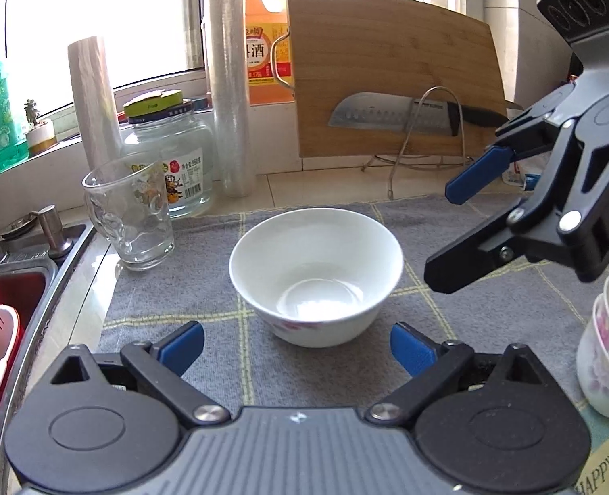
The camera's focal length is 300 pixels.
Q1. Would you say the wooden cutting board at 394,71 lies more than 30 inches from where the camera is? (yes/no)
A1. no

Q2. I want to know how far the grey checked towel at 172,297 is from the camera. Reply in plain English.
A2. About 8.9 inches from the camera.

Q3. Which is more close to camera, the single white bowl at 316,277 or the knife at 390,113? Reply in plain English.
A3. The single white bowl sits closer.

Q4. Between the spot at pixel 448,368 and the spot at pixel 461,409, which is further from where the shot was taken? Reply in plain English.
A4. the spot at pixel 448,368

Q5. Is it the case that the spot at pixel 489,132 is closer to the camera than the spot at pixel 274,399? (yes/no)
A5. no

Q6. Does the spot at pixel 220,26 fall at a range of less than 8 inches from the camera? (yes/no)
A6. no

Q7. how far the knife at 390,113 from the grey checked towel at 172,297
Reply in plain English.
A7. Somewhere around 12.3 inches.

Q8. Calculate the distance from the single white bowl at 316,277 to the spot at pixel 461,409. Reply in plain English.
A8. The distance is about 7.5 inches.

